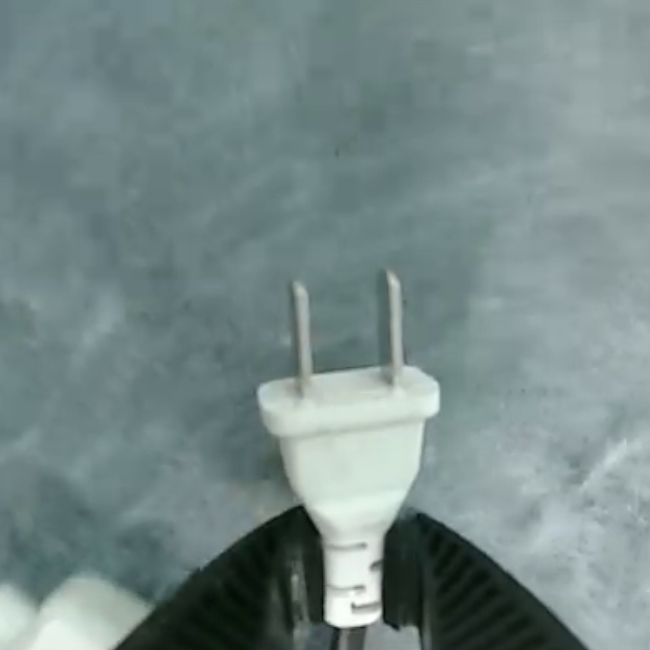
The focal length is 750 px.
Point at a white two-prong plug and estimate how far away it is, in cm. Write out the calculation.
Pixel: (349, 409)
Endpoints: (286, 468), (424, 425)
Apparent size = sqrt((424 - 286)^2 + (468 - 425)^2) = 145 px
Physical size ≈ 2.2 cm
Distance = focal length * physical size / apparent size = 750 * 2.2 / 145 = 11.4 cm
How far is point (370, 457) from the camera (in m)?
0.116
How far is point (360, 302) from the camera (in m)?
0.149
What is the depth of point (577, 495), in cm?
15.5
